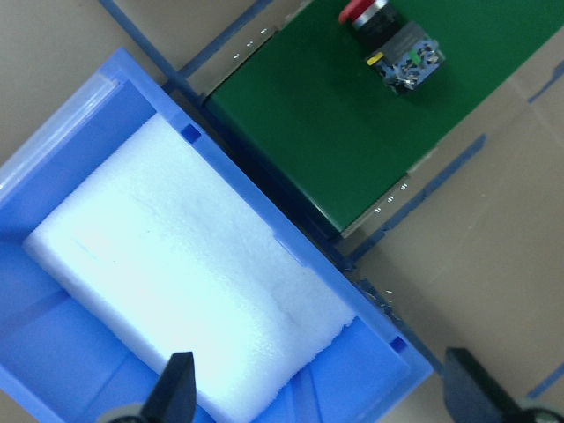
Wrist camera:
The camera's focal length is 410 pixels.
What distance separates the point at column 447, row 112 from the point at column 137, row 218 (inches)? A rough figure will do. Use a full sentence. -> The actual distance between the point at column 447, row 112 and the point at column 137, row 218 is close to 11 inches.
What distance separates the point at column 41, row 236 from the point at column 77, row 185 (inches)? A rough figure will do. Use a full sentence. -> The actual distance between the point at column 41, row 236 and the point at column 77, row 185 is close to 2 inches.
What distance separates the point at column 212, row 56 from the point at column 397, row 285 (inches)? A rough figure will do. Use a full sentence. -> The actual distance between the point at column 212, row 56 and the point at column 397, row 285 is close to 11 inches.
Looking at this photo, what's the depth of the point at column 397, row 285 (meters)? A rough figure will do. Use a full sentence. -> From the lens, the point at column 397, row 285 is about 0.41 meters away.
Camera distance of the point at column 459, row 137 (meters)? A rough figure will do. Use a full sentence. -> The distance between the lens and the point at column 459, row 137 is 0.40 meters.
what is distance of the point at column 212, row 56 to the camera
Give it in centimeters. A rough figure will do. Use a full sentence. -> The point at column 212, row 56 sits 38 centimeters from the camera.
